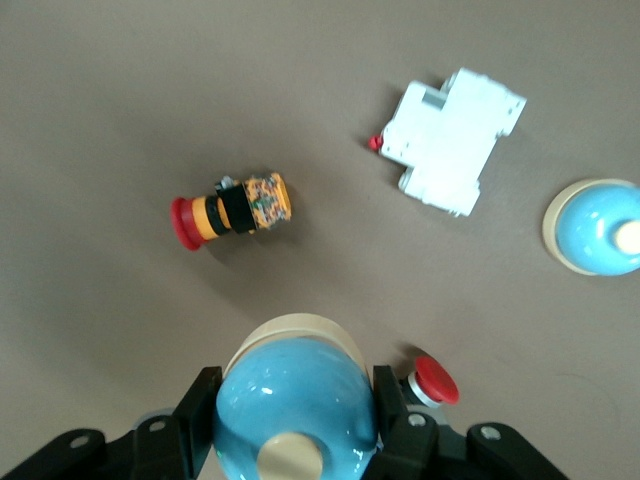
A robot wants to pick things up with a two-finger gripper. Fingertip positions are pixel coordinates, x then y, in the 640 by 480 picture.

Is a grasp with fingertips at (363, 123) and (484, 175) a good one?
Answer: Yes

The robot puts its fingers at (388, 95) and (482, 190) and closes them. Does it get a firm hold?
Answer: Yes

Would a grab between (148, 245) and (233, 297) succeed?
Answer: No

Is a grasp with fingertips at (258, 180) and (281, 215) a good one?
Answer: No

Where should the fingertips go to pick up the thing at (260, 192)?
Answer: [[222, 162], [253, 245]]

